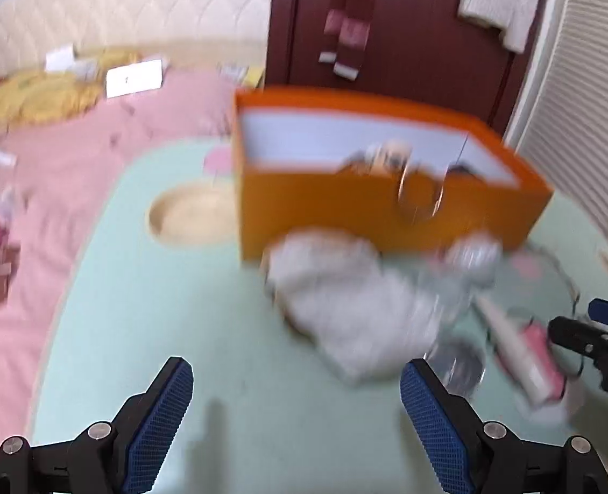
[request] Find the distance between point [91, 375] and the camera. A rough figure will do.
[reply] 13 centimeters.
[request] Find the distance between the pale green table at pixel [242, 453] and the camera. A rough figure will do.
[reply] 12 centimeters.
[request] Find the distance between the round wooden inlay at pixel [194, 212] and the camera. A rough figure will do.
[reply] 25 centimeters.
